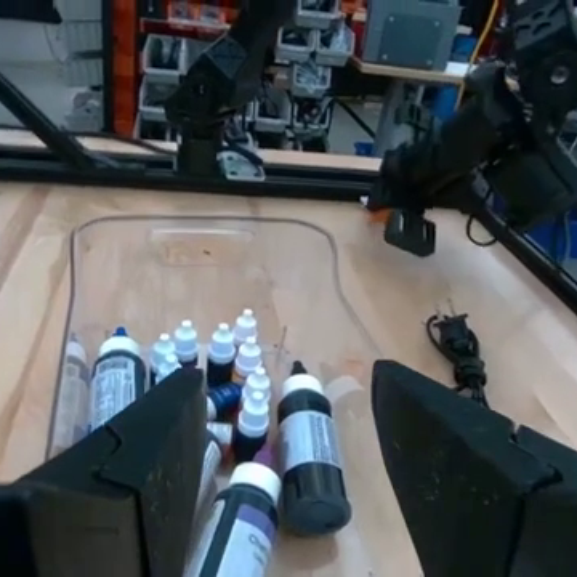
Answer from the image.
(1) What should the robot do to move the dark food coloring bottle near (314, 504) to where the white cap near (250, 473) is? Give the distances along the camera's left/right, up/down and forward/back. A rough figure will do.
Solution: 31mm to the left, 12mm up and 8mm forward
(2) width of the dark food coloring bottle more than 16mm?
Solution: yes
